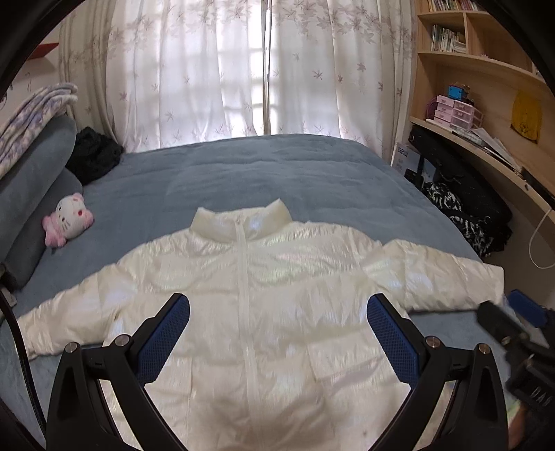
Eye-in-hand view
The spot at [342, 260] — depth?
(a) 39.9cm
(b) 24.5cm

(a) 39.9cm

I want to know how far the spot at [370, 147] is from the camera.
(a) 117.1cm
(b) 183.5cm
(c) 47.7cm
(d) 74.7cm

(a) 117.1cm

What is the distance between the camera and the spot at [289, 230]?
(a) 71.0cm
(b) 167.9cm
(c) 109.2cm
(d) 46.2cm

(d) 46.2cm

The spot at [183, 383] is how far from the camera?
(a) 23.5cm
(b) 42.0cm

(a) 23.5cm

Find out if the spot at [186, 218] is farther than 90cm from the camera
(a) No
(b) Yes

(a) No

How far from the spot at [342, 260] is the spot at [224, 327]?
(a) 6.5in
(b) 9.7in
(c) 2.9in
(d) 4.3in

(b) 9.7in

